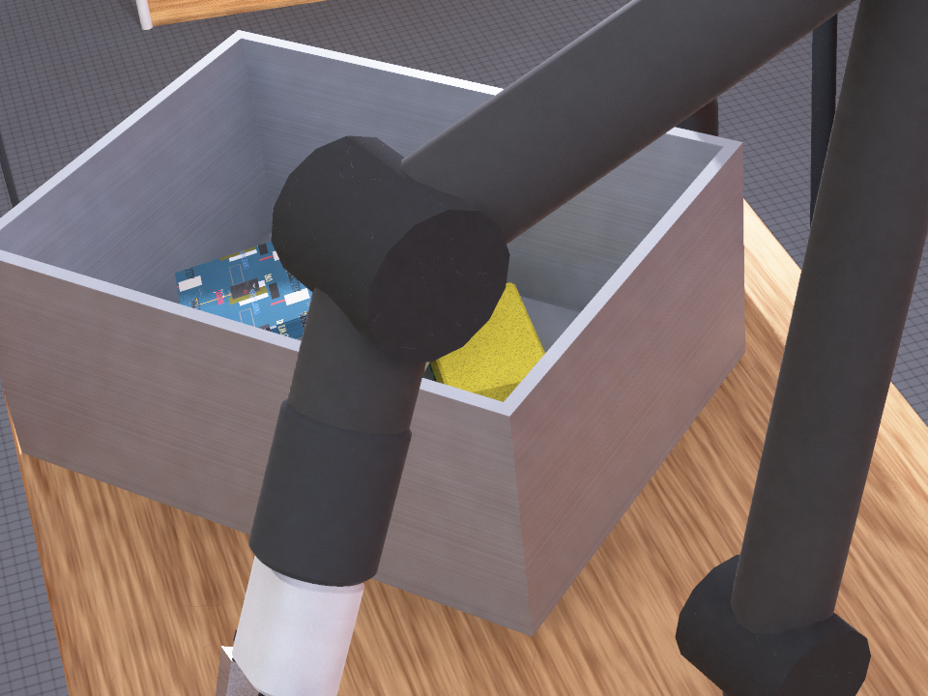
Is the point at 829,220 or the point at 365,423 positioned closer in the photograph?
the point at 365,423

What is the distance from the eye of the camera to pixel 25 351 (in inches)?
52.05

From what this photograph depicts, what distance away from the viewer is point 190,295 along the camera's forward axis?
1376mm

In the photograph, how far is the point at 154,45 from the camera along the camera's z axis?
3.150 meters

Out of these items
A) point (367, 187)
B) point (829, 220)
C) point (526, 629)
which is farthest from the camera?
point (526, 629)

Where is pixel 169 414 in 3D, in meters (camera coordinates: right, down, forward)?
(-0.184, 0.041, 1.278)

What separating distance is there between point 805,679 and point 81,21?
2.461 metres

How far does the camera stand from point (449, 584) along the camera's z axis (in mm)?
1227

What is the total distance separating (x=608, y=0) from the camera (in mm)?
3130

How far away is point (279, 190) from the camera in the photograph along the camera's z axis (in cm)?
155.2

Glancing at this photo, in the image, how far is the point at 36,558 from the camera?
224.5cm

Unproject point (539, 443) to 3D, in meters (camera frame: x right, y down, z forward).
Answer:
(0.043, 0.054, 1.154)

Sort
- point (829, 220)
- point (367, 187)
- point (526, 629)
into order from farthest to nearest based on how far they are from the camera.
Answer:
point (526, 629)
point (829, 220)
point (367, 187)

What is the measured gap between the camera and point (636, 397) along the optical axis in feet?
4.135

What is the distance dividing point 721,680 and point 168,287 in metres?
0.606

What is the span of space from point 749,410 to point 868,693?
0.850ft

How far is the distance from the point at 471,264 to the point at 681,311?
51.2 centimetres

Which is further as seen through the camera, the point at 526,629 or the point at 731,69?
the point at 526,629

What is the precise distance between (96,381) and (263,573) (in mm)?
488

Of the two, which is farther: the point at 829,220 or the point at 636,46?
the point at 829,220

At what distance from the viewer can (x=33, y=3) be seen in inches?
129.98

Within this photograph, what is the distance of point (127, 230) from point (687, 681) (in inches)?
20.27

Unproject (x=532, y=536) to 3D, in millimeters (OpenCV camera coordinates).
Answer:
(39, 108, 1177)
